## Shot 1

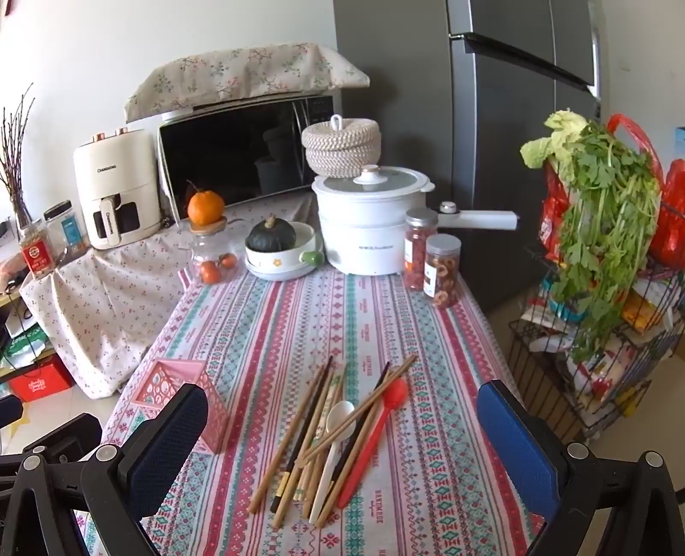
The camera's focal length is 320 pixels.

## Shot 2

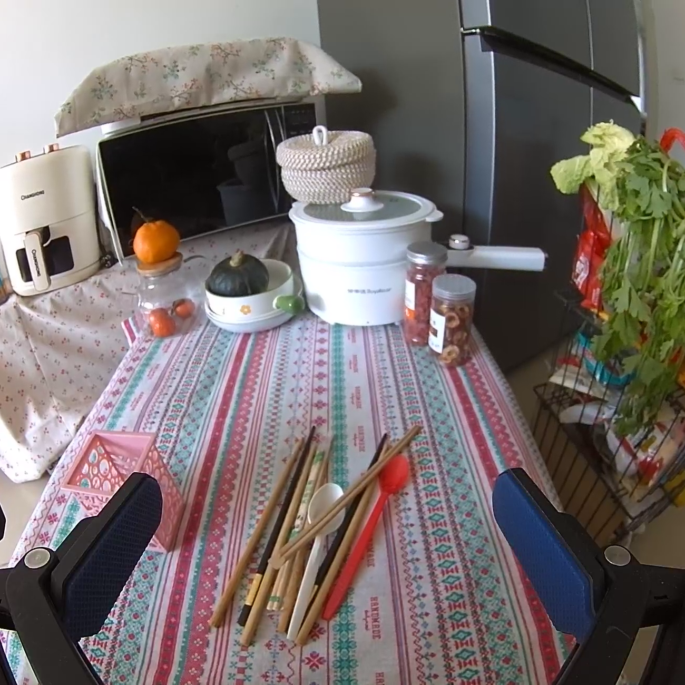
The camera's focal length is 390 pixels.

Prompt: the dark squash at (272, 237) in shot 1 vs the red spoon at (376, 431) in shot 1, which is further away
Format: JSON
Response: {"estimate": "dark squash"}

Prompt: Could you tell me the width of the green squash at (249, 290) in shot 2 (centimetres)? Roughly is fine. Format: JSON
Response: {"estimate_cm": 10}

